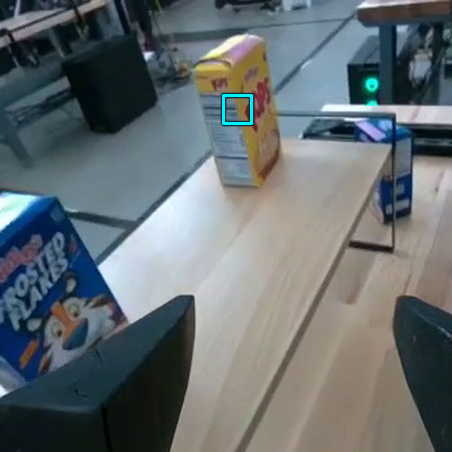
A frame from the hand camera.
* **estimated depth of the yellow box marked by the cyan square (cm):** 37
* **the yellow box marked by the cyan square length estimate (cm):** 13
